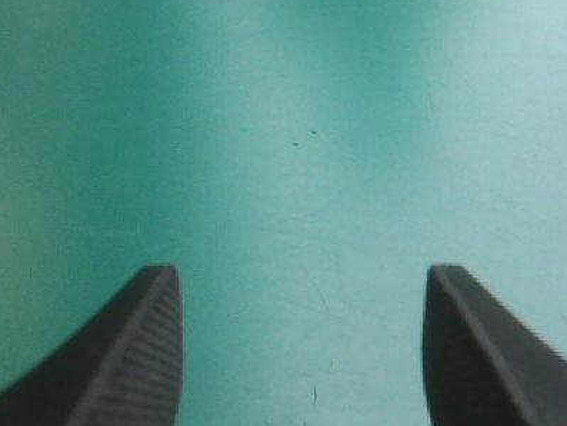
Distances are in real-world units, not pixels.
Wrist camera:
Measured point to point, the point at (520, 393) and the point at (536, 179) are 0.311 m apart.
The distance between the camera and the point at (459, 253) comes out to 0.345 m.
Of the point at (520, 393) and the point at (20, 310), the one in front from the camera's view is the point at (520, 393).
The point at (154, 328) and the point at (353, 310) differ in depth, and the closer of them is the point at (154, 328).
